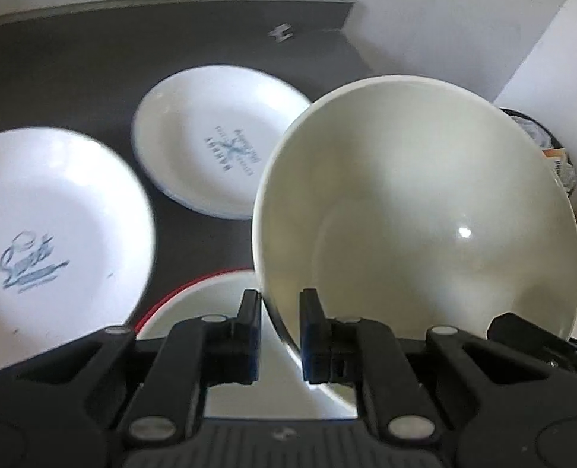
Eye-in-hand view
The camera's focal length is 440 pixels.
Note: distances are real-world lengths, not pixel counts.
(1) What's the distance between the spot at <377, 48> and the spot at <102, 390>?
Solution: Approximately 27.3 inches.
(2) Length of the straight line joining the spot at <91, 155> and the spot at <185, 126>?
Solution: I get 4.1 inches.
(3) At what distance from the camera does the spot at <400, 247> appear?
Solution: 8.3 inches.
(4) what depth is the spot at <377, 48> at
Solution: 25.9 inches.
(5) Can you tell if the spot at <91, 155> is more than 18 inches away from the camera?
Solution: no
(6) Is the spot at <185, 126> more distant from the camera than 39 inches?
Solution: no
